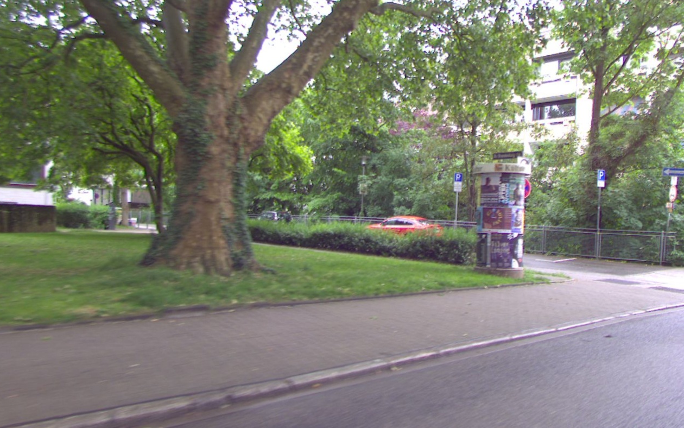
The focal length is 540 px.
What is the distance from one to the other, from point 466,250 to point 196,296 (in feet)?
37.6

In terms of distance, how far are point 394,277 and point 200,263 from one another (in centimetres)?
396

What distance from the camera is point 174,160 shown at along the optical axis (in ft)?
32.2

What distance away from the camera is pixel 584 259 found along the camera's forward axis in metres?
20.0

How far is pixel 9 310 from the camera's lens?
6.71 meters

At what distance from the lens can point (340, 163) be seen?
3704 centimetres

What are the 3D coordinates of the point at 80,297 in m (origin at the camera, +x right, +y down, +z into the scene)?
(-3.62, 1.11, 7.56)

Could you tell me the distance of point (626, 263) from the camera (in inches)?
749

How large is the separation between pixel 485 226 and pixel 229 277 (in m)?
7.07

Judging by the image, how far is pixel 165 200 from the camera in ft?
35.1

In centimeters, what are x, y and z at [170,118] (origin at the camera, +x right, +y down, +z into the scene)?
(-292, -156, 936)

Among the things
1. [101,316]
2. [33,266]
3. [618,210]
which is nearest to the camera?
[101,316]

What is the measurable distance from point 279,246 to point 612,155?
47.3 ft

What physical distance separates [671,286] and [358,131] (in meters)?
22.5

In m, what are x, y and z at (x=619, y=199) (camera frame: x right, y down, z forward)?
(11.07, -0.56, 21.19)

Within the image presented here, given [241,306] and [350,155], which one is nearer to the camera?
[241,306]

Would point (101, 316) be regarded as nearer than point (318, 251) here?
Yes

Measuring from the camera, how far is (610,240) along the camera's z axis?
24404mm

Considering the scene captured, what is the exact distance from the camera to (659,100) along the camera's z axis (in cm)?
2051

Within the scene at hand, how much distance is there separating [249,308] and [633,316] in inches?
256

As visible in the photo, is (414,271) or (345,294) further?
(414,271)

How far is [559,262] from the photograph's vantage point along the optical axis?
18.9 metres

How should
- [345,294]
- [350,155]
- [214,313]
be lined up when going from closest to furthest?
[214,313], [345,294], [350,155]
